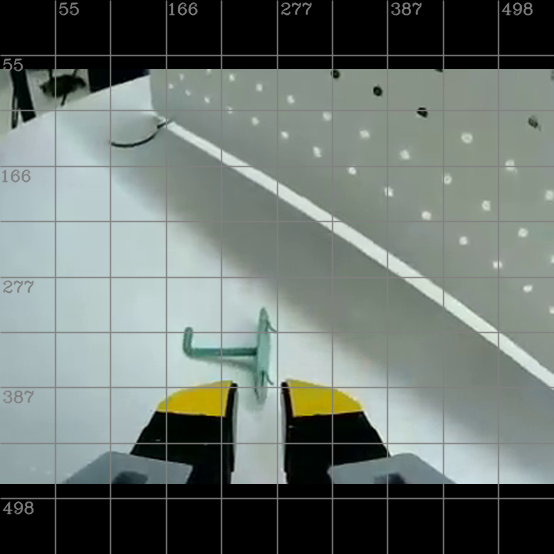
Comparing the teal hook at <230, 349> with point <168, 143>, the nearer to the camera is the teal hook at <230, 349>.
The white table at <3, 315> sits 132mm from the camera.
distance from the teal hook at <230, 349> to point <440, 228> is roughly 130mm
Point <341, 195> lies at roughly 191mm from the camera.
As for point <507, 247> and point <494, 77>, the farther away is point <507, 247>.
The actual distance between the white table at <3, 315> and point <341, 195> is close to 224mm.
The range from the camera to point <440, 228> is 159mm.
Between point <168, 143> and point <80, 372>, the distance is 207mm.
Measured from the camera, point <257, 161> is 219mm away.
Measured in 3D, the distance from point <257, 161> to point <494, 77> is 170mm.
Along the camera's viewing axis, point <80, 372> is 128mm out.
